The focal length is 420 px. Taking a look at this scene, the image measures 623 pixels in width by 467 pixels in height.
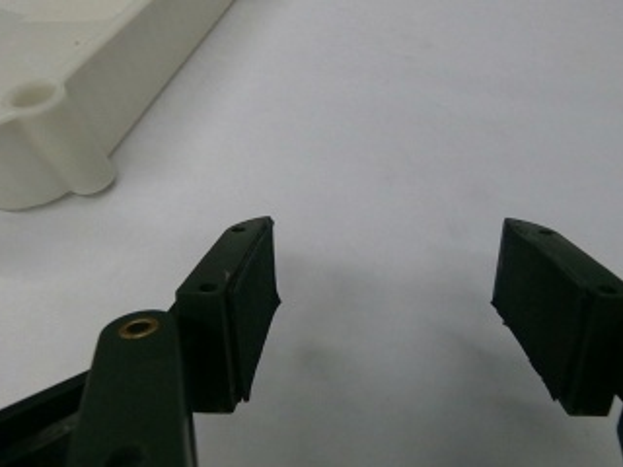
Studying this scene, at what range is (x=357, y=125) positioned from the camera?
0.555ft

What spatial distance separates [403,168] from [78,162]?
0.110 m

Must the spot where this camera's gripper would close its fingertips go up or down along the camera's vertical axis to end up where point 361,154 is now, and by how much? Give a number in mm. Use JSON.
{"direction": "up", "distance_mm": 36}

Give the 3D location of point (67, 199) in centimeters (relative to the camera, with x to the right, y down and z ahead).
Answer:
(-8.6, -1.2, 15.7)

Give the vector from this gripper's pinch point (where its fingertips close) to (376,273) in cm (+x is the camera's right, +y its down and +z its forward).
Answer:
(0.1, 0.6, 1.7)

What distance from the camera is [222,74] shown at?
19.7 centimetres

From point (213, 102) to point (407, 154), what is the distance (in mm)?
87

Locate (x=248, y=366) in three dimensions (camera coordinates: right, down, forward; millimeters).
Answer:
(-11, 24, 77)

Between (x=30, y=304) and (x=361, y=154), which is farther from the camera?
(x=361, y=154)

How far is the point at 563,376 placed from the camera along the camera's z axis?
0.069 m

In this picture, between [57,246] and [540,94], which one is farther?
[540,94]

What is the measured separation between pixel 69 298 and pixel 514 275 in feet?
0.409

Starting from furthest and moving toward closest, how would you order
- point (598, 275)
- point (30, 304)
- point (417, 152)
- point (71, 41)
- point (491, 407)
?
point (71, 41) > point (417, 152) > point (30, 304) > point (491, 407) > point (598, 275)

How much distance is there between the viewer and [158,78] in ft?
0.608

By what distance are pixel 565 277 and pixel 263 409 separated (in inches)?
3.04

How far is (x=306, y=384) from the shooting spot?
0.363 ft

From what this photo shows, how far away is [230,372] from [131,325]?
0.057 ft

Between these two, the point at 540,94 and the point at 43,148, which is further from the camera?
the point at 540,94

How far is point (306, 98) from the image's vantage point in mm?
182

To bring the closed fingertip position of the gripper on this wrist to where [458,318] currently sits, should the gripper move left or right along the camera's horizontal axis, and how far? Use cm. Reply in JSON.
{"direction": "right", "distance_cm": 2.3}

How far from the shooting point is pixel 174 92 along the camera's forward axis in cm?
19.1

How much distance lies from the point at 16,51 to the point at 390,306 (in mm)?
219

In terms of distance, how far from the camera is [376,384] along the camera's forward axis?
10.9cm

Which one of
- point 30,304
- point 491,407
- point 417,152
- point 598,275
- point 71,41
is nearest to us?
point 598,275

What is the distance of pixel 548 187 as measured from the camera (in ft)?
0.465

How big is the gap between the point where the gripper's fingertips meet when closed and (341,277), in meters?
0.021

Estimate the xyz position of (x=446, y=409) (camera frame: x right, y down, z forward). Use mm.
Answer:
(34, 44, 103)
